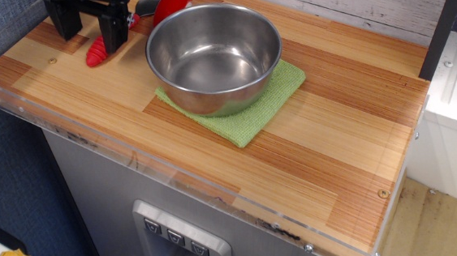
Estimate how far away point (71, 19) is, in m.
0.502
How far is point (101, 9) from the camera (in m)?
0.462
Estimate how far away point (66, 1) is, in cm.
47.4
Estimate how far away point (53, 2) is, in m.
0.470
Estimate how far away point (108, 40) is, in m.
0.471
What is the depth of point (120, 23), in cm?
46.0
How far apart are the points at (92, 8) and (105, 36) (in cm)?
2.8
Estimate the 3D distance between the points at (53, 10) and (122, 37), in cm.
6.9
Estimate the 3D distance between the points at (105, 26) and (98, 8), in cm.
2.0
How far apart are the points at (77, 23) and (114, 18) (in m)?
0.079
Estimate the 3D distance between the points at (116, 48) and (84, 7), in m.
0.048
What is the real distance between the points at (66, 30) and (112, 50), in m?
0.058
